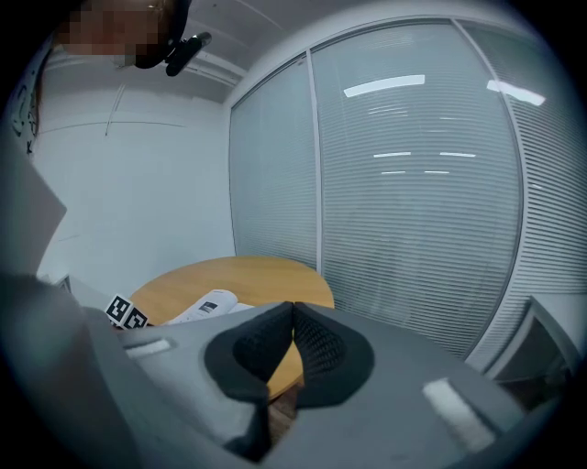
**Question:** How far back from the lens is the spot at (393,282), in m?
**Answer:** Approximately 0.599 meters.

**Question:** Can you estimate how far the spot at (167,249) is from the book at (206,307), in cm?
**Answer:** I get 127.6 centimeters.

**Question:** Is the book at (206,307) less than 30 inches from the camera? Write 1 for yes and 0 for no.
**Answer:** 1

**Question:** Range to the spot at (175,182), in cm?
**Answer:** It's about 113.3 centimeters away.

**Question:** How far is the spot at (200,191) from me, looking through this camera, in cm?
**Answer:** Maybe 128.9 centimeters.

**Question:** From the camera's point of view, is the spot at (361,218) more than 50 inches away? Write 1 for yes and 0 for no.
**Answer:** 0

